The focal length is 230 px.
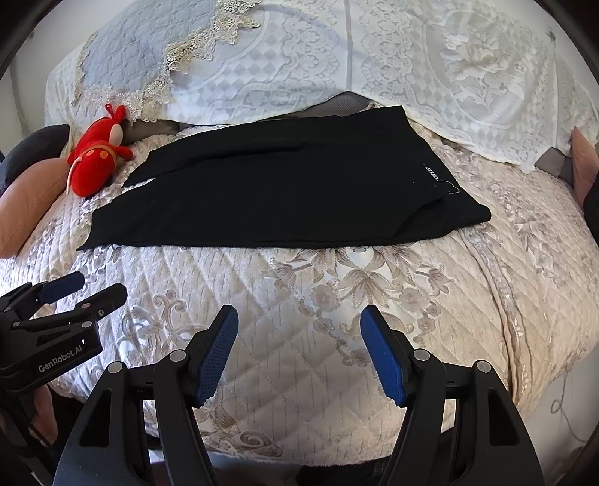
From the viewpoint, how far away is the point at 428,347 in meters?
0.145

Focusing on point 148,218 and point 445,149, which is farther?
point 445,149

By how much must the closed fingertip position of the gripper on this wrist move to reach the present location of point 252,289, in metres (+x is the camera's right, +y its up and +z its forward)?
(-0.040, 0.002, 0.059)

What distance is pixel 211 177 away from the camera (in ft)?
0.961

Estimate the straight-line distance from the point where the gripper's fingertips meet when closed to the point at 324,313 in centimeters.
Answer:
4.9

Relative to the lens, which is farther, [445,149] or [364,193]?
[445,149]

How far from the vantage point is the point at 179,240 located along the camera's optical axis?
8.82 inches

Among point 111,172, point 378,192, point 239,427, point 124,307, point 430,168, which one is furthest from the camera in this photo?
point 111,172

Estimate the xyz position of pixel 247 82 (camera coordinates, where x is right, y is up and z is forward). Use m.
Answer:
(-0.113, 0.373, 0.404)

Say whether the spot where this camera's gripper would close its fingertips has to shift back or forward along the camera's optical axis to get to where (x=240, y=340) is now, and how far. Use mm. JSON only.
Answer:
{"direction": "forward", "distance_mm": 29}

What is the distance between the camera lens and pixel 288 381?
0.454 ft

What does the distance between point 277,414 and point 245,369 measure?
0.132 ft

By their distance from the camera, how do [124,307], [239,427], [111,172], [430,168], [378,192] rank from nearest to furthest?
[239,427]
[124,307]
[378,192]
[430,168]
[111,172]

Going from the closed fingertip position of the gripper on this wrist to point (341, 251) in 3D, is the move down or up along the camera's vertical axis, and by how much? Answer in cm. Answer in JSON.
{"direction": "up", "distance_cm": 3.4}

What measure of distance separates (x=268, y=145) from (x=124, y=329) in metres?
0.313

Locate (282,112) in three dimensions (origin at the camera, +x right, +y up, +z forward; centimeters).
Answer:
(-3.5, 30.7, 44.8)

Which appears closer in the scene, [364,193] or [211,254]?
[211,254]

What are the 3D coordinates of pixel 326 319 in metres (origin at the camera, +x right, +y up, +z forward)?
(0.022, -0.054, 0.169)

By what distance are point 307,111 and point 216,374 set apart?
1.719 ft

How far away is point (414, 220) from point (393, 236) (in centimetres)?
3.8

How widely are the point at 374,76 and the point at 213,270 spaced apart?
496mm

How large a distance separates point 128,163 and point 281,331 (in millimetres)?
538

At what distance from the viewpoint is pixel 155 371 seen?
62 millimetres

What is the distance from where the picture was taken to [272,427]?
116 mm

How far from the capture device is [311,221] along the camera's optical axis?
0.228 meters

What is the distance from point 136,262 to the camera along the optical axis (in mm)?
212

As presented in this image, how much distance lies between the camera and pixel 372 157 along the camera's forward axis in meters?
0.301
